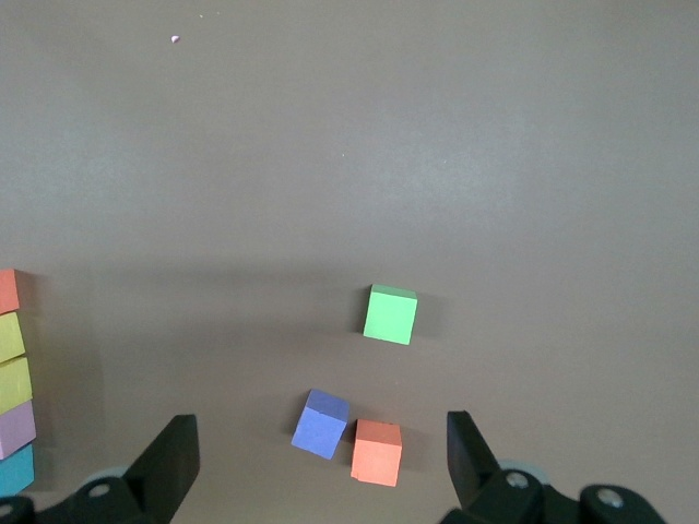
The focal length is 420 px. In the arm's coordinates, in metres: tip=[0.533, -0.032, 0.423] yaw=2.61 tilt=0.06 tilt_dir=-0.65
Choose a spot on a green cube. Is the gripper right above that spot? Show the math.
Green cube: at (390, 316)
Going straight down, the gripper lands at: (358, 273)
Gap right in the picture ≈ 0.042 m
Gap up in the picture ≈ -0.047 m
Picture right, in the arm's axes = (cos(yaw), sin(yaw)) = (cos(2.61), sin(2.61)) = (-0.862, 0.507)
Picture up, in the arm's axes = (-sin(yaw), cos(yaw)) = (-0.507, -0.862)
Move = gap right × picture right + gap up × picture up = 0.042 × (-0.862, 0.507) + (-0.047) × (-0.507, -0.862) = (-0.012, 0.062) m
New position = tip + move = (0.533, -0.032) + (-0.012, 0.062) = (0.521, 0.030) m
Length of the move = √((-0.012)² + 0.062²) = 0.063 m
Lined up (within 0.02 m)? 0.063 ≥ 0.02, so no
